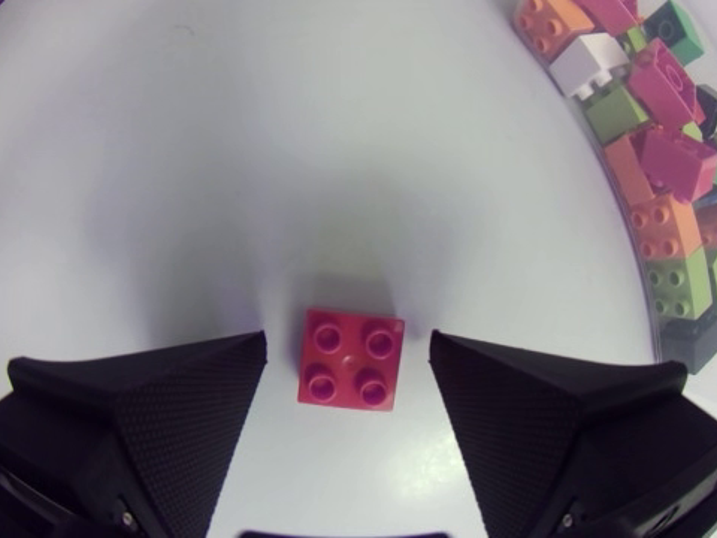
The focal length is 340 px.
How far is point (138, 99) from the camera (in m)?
0.13
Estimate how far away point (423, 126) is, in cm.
13.3
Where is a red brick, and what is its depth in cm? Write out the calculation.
Position in the image: (353, 359)
Opposite edges: (300, 354), (400, 366)
Size in pixels = √((400 - 300)² + (366 - 354)²) = 101 px
Actual size ≈ 3.2 cm
Depth = focal length · actual size / size in pixels = 340 · 3.2 / 101 = 10.8 cm
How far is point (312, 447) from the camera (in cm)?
11.8
